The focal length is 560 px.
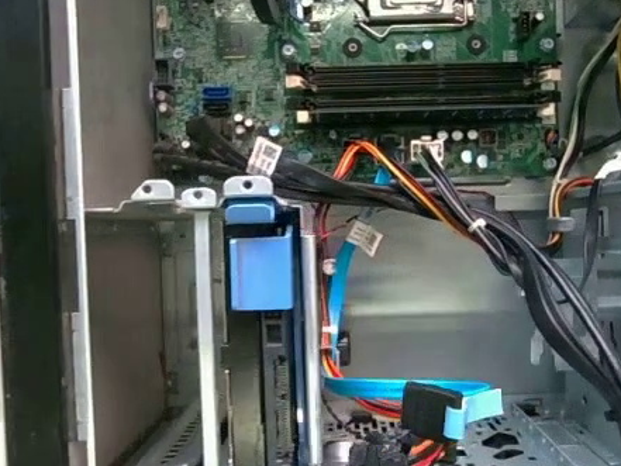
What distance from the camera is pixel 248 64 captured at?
1.128 feet

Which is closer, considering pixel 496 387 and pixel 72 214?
pixel 72 214

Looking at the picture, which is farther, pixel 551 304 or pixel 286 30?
pixel 286 30

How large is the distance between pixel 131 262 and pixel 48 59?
140 millimetres

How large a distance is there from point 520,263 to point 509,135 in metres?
0.100

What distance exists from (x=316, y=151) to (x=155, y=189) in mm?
155

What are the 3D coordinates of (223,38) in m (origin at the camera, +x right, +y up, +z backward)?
(-0.053, 0.118, -0.344)

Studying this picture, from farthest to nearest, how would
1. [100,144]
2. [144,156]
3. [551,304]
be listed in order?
[144,156], [100,144], [551,304]

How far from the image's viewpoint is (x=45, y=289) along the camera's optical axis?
0.189 meters

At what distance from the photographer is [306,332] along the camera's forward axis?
21.2 cm

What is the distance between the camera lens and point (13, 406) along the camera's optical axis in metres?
0.189

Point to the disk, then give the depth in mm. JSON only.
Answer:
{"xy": [266, 327], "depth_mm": 208}

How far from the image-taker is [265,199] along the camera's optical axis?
0.203m

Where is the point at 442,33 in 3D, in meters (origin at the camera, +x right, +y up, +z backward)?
(0.081, 0.122, -0.338)

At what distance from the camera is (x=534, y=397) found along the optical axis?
0.351m

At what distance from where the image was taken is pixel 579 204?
30.2cm

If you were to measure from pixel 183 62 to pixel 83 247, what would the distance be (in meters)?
0.185

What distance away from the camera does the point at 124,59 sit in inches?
12.03
